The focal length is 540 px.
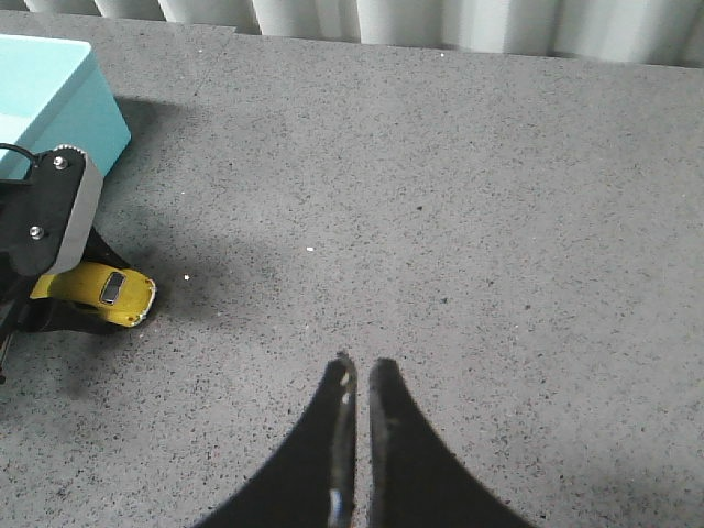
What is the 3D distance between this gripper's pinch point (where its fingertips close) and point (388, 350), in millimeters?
276

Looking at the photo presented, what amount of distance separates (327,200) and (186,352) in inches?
6.79

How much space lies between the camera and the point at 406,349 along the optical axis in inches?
15.28

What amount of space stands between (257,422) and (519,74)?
40.8 cm

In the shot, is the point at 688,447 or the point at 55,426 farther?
the point at 55,426

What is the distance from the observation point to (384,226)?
0.45 metres

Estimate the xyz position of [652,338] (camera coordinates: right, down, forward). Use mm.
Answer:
(203, 59, 372)

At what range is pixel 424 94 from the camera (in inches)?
21.18

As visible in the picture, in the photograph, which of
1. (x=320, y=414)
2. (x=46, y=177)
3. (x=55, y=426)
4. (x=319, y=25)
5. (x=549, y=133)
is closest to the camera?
(x=320, y=414)

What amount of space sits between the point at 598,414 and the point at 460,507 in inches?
12.86

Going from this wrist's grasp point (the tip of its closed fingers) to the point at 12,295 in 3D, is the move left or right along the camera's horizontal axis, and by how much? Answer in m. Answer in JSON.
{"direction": "left", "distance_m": 0.192}

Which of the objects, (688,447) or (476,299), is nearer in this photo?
(688,447)

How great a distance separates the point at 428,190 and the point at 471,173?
0.137 ft

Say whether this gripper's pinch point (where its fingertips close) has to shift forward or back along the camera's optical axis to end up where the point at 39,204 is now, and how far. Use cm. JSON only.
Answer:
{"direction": "forward", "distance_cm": 18.0}

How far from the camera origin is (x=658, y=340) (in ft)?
1.22

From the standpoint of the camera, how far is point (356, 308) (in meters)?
0.41

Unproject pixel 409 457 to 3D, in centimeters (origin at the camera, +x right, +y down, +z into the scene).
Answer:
(0.8, 2.9, 7.6)

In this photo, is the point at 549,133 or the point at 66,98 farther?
the point at 549,133

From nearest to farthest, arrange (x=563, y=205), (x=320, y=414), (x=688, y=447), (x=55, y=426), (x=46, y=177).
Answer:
(x=320, y=414) → (x=46, y=177) → (x=688, y=447) → (x=55, y=426) → (x=563, y=205)

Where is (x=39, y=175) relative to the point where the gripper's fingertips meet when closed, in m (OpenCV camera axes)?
(-0.177, -0.075, 0.186)

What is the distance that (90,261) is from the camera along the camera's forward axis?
404mm

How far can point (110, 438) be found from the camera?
0.38 meters

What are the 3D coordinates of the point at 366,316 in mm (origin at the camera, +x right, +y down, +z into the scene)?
(8, 48, 407)

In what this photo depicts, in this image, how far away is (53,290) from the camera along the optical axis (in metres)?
0.39

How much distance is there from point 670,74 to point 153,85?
525mm

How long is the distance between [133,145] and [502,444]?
438mm

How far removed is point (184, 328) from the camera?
16.46 inches
